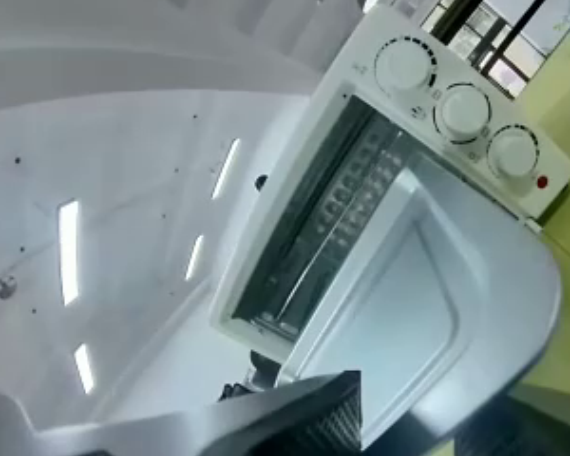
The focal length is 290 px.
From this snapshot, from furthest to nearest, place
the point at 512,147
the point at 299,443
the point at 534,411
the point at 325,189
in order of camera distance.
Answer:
1. the point at 325,189
2. the point at 512,147
3. the point at 299,443
4. the point at 534,411

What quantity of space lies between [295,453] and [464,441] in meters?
0.057

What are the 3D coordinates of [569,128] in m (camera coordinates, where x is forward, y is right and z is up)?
(0.241, 0.356, 0.144)

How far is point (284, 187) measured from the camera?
0.293m

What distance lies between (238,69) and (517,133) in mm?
2471

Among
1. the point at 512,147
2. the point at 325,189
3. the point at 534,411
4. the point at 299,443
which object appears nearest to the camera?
the point at 534,411

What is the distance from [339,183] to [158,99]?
12.730 feet

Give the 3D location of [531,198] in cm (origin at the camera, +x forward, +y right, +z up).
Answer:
(20.6, 23.1, 3.2)

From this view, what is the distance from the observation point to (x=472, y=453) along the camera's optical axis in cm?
6.4

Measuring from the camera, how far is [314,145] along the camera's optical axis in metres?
0.272

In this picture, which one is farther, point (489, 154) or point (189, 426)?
point (489, 154)

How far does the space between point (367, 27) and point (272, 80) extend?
3089 millimetres

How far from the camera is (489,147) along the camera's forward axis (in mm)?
206

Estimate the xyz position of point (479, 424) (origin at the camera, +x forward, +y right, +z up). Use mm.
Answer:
(61, 53, -61)

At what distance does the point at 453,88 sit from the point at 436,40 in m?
0.044

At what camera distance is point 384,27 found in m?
0.206

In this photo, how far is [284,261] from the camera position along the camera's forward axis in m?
0.389

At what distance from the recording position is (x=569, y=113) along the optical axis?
0.827ft

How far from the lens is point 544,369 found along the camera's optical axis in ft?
0.405

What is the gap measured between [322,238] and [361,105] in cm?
16.1

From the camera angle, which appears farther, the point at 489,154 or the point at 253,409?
the point at 489,154

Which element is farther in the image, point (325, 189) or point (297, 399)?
point (325, 189)

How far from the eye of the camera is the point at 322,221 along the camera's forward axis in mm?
342
